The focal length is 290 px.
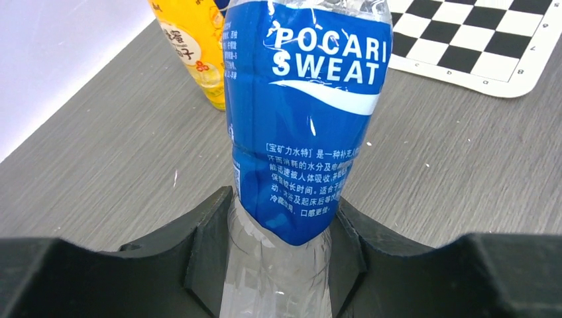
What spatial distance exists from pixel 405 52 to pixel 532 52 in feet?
0.427

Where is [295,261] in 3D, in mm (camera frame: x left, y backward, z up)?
(-6, -117, -41)

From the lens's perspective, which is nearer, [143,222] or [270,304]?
[270,304]

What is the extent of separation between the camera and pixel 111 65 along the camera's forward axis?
538mm

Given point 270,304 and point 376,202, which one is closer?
point 270,304

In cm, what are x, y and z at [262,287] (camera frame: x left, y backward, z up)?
(0.8, -12.8, -5.7)

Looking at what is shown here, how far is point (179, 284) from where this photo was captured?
70mm

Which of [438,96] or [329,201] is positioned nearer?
[329,201]

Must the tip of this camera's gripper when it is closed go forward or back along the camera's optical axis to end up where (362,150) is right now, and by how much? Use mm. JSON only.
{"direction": "forward", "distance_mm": 164}

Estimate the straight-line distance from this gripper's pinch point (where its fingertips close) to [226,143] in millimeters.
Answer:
234

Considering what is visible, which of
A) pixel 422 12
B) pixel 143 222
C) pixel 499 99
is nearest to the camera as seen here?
pixel 499 99

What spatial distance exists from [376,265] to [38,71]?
639 millimetres

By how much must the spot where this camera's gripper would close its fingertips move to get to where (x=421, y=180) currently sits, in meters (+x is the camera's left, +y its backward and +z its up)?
(-0.142, -0.131, -0.002)

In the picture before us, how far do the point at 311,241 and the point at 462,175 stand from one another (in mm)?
231

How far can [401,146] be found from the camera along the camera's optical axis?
0.996 feet

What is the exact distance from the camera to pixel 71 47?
51.1 centimetres

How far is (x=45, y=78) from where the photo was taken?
0.501 metres

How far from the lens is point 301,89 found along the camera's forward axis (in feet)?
0.260

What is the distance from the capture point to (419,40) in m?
0.363

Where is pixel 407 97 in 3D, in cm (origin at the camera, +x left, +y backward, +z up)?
(-14.6, -33.0, 7.2)

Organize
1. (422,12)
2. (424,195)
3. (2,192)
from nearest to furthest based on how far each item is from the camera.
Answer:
(424,195), (422,12), (2,192)

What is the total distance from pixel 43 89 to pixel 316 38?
61.7cm

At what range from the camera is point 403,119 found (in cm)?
31.8

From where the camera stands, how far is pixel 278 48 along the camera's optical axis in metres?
0.077

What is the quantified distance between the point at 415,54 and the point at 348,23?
0.329m

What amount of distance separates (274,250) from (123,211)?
320mm

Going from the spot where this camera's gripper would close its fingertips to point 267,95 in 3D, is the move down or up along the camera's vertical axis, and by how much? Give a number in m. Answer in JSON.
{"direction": "up", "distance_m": 0.037}
